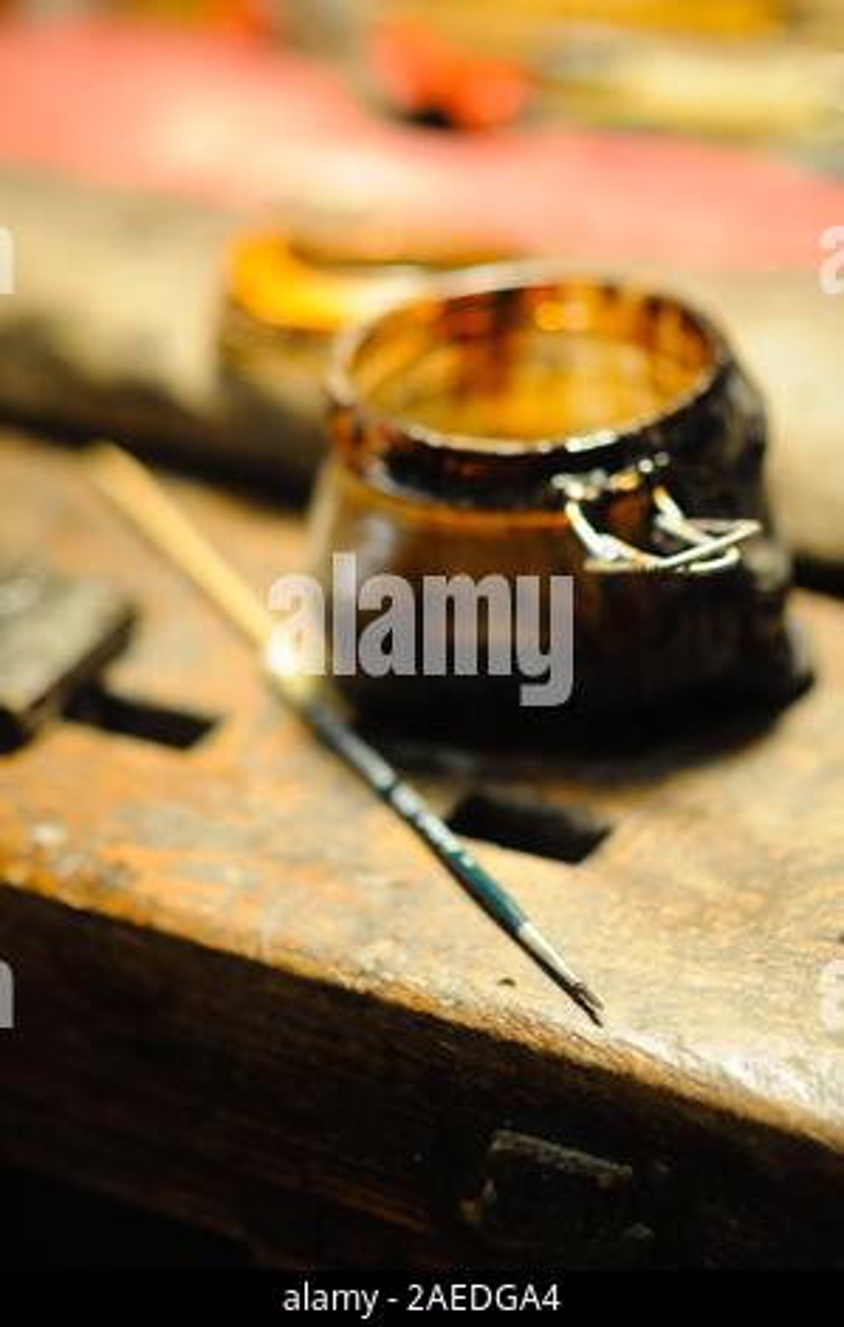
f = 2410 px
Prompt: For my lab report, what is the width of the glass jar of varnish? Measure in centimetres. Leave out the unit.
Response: 10.7

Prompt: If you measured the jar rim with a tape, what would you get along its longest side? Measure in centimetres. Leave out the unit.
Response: 7.9

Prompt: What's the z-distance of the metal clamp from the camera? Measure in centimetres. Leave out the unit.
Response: 47.5

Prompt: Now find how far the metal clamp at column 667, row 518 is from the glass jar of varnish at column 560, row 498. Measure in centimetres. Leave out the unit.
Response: 2.2

